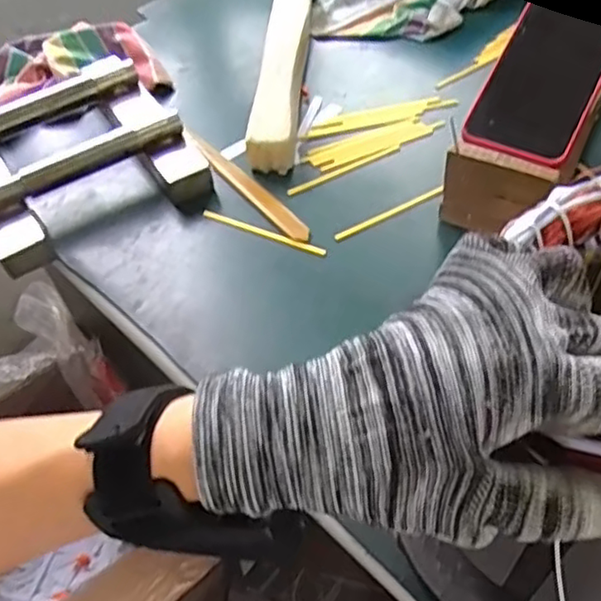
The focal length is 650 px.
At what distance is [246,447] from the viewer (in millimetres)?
203

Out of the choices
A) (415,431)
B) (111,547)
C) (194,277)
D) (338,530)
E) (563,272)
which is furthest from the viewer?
(111,547)

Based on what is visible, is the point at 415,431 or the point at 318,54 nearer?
the point at 415,431

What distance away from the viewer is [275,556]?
3.389 ft

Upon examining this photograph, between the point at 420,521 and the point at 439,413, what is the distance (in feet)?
0.118

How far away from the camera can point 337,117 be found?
0.604m

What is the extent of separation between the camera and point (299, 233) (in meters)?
0.511

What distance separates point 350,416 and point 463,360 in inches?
1.50

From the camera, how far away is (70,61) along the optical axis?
0.662 meters

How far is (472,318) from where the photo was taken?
204mm

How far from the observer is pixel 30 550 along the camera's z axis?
0.816 ft

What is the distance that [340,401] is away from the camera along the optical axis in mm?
202

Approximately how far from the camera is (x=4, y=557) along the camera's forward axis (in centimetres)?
25.0

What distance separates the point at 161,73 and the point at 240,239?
0.790 ft

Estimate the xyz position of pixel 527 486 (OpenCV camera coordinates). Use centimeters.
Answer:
(7.0, 5.7, 19.7)

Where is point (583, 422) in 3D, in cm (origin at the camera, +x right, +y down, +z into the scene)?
(8.3, 3.6, 18.8)

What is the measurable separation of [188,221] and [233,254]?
0.199ft

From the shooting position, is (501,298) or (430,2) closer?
(501,298)

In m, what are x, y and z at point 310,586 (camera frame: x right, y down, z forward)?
(0.015, 0.458, 1.017)

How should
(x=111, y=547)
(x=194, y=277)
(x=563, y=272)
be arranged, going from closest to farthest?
(x=563, y=272)
(x=194, y=277)
(x=111, y=547)

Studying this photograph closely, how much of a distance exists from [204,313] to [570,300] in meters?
0.305

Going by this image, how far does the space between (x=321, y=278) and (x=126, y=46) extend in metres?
0.345

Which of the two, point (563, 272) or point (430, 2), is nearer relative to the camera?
point (563, 272)
